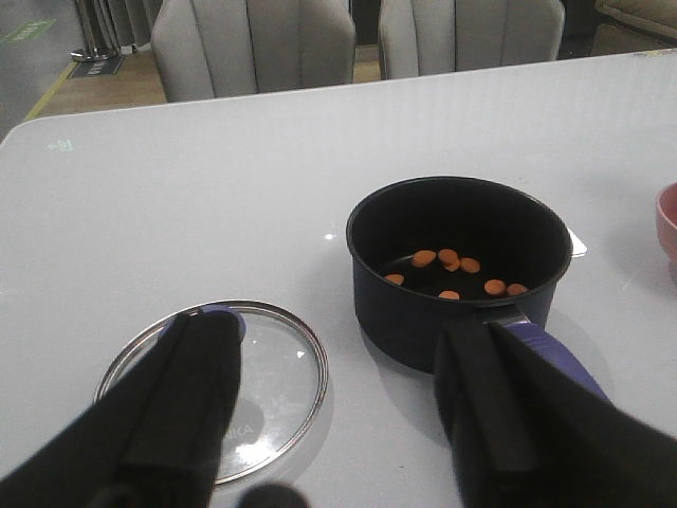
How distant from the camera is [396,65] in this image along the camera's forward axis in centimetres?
124.0

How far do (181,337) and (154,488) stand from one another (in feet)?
0.100

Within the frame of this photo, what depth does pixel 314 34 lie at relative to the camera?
1.231m

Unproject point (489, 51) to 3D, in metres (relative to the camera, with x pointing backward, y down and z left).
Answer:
(-1.335, -0.458, -0.383)

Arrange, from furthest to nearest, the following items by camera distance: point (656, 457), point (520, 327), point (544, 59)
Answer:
1. point (544, 59)
2. point (520, 327)
3. point (656, 457)

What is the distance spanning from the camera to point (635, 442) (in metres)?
0.069

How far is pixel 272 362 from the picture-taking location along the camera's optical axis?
41.0 cm

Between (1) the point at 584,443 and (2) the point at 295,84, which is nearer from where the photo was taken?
(1) the point at 584,443

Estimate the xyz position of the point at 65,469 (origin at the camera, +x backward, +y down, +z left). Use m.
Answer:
(-0.066, 0.030, 0.035)

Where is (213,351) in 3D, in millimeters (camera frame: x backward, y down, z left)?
(-95, 22, 23)

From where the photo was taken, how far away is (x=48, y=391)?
0.399 meters

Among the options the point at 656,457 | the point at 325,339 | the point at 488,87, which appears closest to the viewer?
the point at 656,457

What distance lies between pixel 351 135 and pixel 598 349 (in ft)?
1.456

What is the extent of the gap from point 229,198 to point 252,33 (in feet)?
2.585

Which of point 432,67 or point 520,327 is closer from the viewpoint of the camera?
point 520,327

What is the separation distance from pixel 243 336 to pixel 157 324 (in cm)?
8.5

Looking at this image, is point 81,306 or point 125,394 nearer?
point 125,394

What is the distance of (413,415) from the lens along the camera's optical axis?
367mm

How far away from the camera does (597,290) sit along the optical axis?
0.460 meters

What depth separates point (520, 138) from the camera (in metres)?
0.714

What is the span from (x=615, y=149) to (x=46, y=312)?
67.6 cm

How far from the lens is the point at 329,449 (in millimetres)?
350

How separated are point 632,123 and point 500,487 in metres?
0.789
